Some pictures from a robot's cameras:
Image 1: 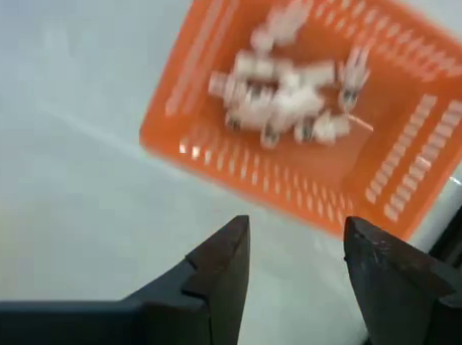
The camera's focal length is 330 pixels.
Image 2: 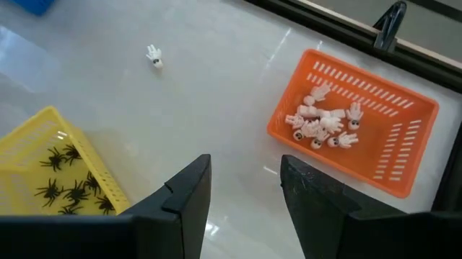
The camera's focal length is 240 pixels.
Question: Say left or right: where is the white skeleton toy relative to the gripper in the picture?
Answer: Left

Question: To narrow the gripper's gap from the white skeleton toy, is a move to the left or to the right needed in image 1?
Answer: Right

